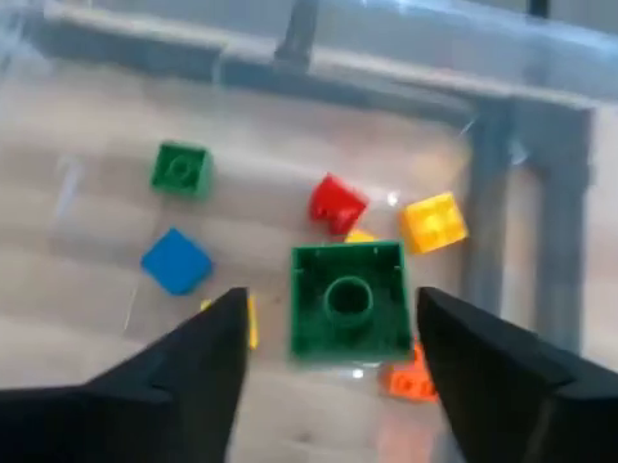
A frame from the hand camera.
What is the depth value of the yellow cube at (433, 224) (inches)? about 11 in
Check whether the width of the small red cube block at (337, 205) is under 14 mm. no
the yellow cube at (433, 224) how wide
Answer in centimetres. about 4 cm
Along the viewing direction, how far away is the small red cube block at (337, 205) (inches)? about 10 in
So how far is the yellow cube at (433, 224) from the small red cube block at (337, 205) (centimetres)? about 7 cm
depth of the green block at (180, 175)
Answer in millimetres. about 271 mm
